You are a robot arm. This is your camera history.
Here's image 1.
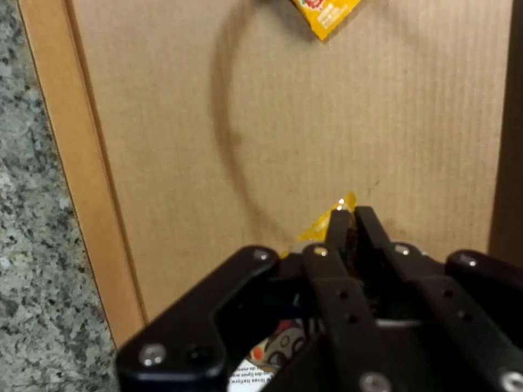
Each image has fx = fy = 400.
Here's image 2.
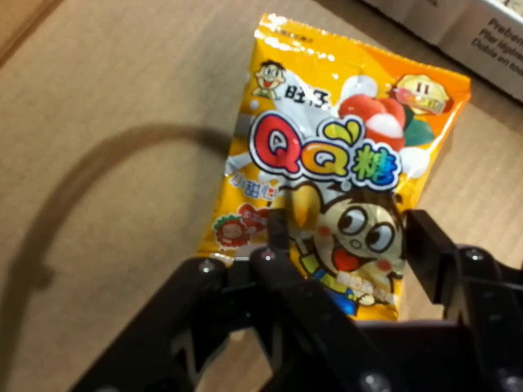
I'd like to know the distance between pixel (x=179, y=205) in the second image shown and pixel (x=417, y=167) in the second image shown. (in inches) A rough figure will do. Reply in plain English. About 4 in.
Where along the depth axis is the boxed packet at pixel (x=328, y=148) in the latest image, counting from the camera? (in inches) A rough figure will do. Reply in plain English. It's roughly 6 in from the lens.
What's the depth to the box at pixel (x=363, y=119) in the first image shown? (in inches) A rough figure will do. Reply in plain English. That's 11 in.
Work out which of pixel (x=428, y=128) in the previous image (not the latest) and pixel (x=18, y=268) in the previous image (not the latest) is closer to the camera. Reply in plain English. I'd say pixel (x=428, y=128) in the previous image (not the latest).
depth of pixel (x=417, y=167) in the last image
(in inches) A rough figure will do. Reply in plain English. Estimated at 6 in.
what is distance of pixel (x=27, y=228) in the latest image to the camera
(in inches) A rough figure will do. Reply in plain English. About 7 in from the camera.
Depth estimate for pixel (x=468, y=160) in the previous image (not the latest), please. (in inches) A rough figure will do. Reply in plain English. The depth is 11 in.
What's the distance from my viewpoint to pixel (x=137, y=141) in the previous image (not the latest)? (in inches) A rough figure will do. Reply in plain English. It's roughly 11 in from the lens.
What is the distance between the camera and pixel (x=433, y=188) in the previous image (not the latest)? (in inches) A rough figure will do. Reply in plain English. Roughly 11 in.
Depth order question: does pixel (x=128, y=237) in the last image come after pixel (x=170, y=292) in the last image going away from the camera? yes
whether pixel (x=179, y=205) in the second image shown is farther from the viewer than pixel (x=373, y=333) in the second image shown yes
